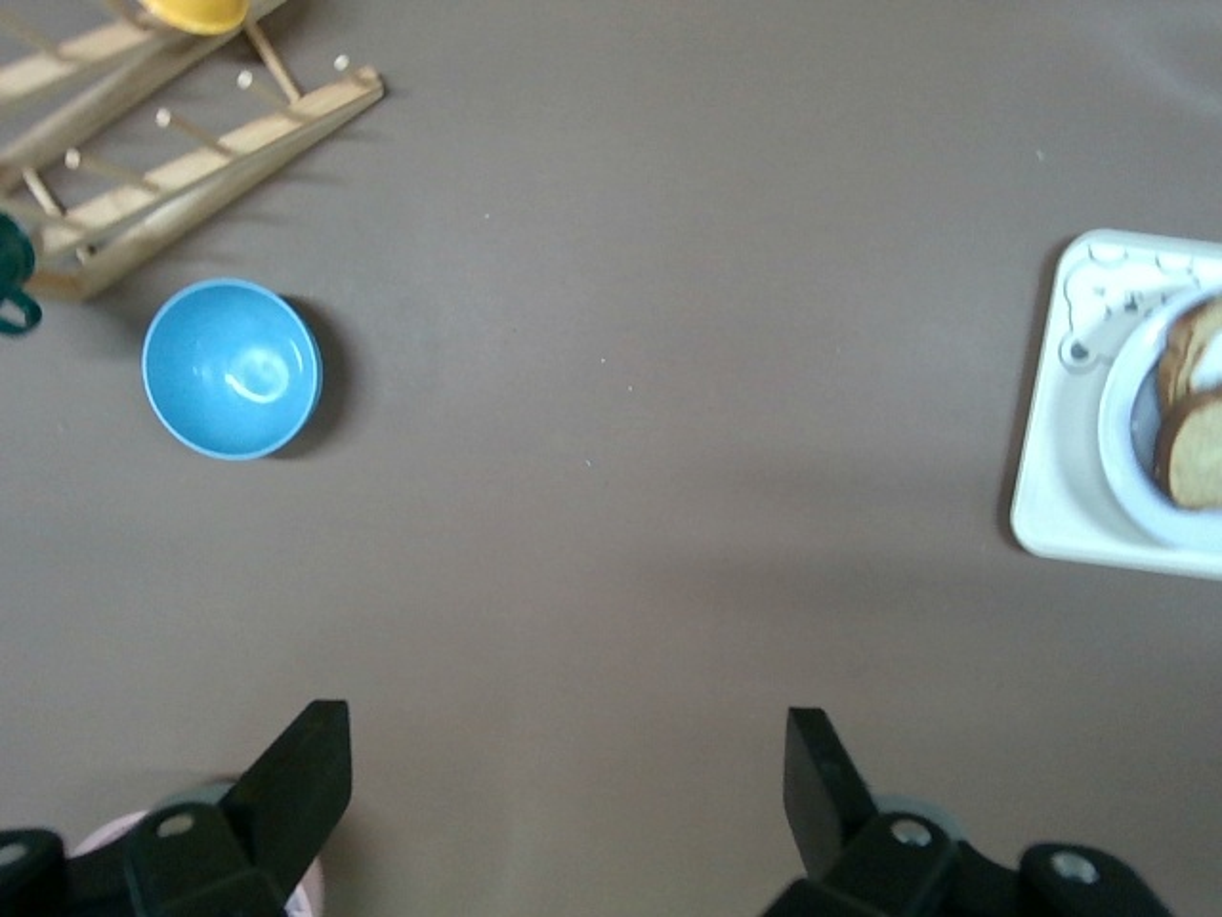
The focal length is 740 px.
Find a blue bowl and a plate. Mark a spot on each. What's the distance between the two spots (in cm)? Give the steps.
Blue bowl: at (231, 363), depth ≈ 59.4 cm
Plate: at (1131, 419), depth ≈ 61.0 cm
Offset in the image plane ≈ 74.0 cm
Depth offset = 61.0 − 59.4 = 1.6 cm
Total distance = √(offset in the image plane² + depth offset²) = √(74.0² + 1.6²) = 74.0 cm
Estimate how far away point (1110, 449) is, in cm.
61.3
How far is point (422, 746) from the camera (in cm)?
64.7
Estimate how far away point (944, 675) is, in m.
0.639
